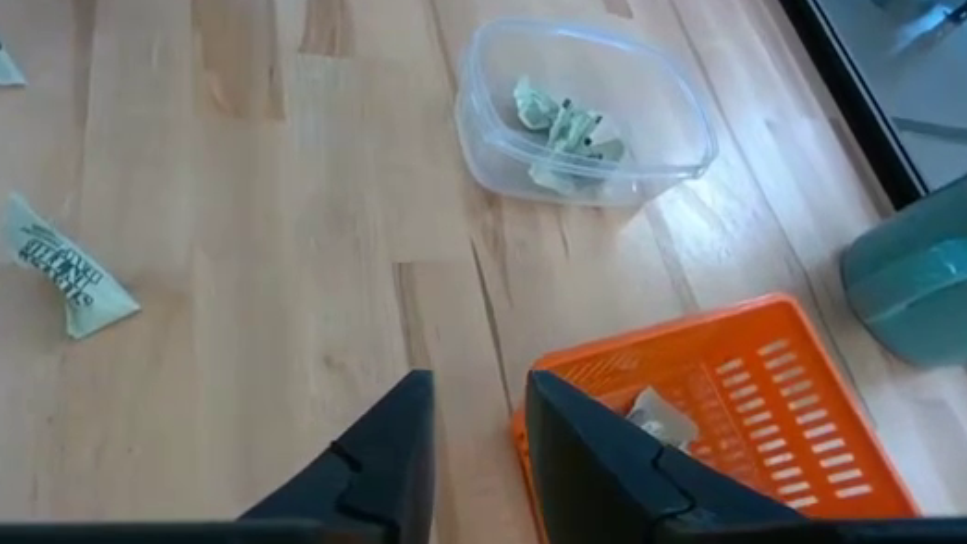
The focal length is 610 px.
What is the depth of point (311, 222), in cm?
28.0
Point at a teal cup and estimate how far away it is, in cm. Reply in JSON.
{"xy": [940, 267], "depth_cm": 30.8}
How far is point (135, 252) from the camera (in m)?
0.246
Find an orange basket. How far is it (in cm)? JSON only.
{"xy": [733, 361], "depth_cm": 30.3}
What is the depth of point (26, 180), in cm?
24.3
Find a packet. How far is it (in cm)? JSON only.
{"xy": [100, 302], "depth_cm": 22.5}
